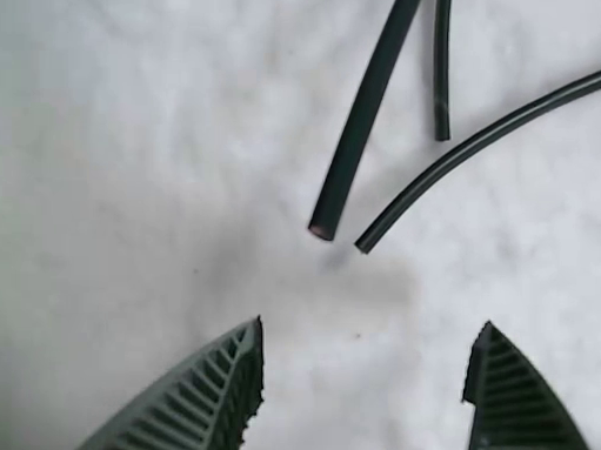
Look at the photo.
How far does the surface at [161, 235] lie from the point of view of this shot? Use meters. 0.148
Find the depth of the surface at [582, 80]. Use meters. 0.127
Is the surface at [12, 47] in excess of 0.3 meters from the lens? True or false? false
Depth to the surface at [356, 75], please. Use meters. 0.137
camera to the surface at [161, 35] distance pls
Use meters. 0.142
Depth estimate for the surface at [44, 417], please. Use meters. 0.158
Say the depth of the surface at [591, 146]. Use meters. 0.132
